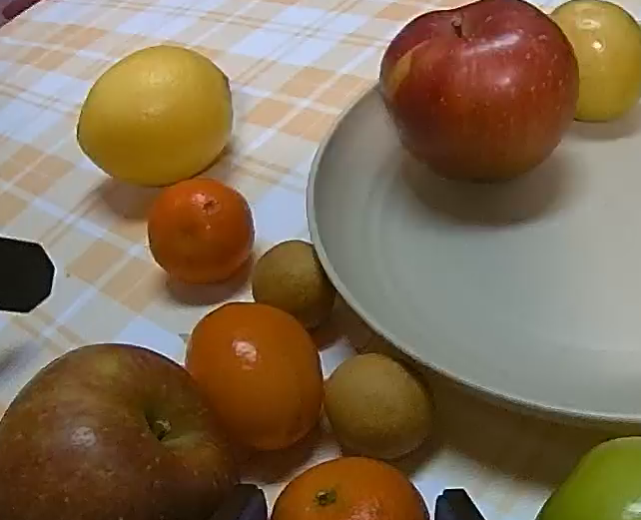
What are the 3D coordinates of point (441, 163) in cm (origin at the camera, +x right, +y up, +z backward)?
(4.0, 3.3, -24.8)

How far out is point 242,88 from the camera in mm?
353

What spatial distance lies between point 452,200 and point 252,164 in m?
0.091

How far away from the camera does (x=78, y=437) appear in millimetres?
127

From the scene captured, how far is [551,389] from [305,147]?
0.156 metres

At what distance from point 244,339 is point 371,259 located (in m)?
0.065

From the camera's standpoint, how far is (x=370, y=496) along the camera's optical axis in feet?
0.444

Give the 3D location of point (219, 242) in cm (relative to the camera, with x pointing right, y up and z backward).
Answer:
(-3.3, 0.6, -24.1)

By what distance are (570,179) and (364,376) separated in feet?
0.385

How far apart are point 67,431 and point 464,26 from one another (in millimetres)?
174

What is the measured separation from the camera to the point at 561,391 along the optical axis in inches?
7.52

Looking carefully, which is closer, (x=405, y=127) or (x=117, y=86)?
(x=405, y=127)

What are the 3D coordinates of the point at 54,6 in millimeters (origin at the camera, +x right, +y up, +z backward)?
(-199, 193, -512)

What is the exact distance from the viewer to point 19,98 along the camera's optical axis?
40.8 centimetres

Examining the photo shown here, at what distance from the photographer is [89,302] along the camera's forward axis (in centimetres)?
26.5

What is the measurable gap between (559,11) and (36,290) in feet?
0.680

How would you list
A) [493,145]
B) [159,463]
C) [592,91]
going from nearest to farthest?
1. [159,463]
2. [493,145]
3. [592,91]

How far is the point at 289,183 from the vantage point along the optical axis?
0.954ft

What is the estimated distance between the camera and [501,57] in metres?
0.222

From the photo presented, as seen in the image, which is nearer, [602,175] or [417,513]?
[417,513]

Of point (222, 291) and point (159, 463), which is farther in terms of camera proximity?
point (222, 291)

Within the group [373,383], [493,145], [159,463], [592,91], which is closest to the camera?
[159,463]

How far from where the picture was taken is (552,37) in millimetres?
223
